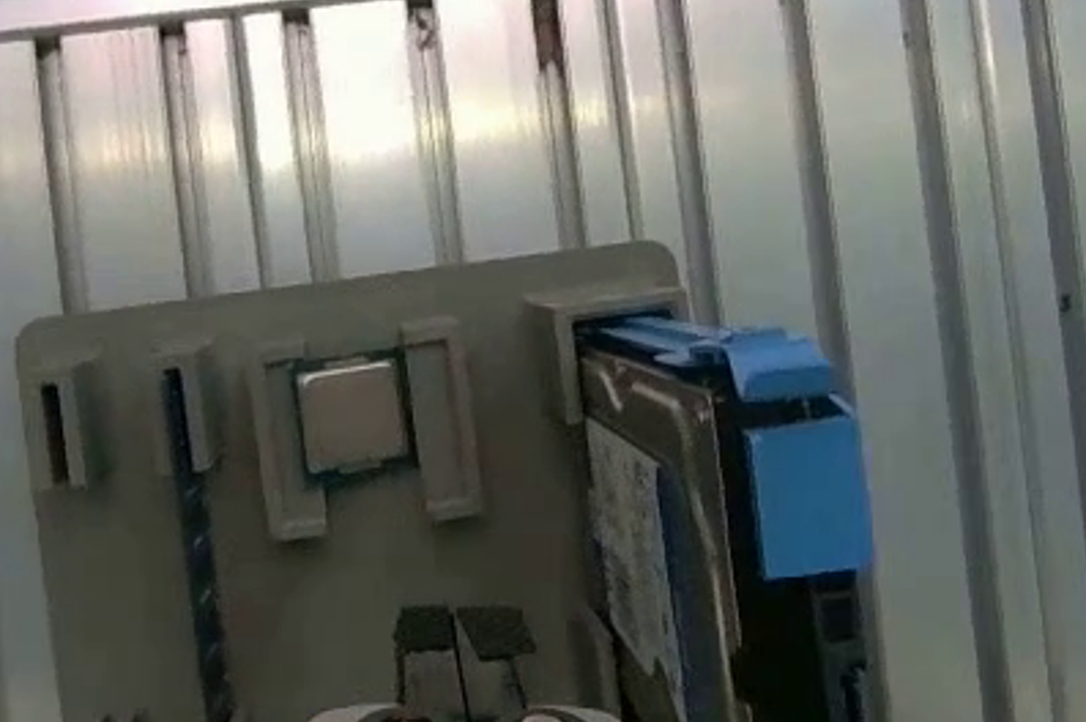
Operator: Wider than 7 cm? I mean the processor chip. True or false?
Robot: false
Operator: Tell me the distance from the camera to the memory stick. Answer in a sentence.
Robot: The camera is separated from the memory stick by 31.9 cm.
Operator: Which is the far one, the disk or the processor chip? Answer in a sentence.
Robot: Comparing how far the disk and the processor chip are from the camera, the farther is the processor chip.
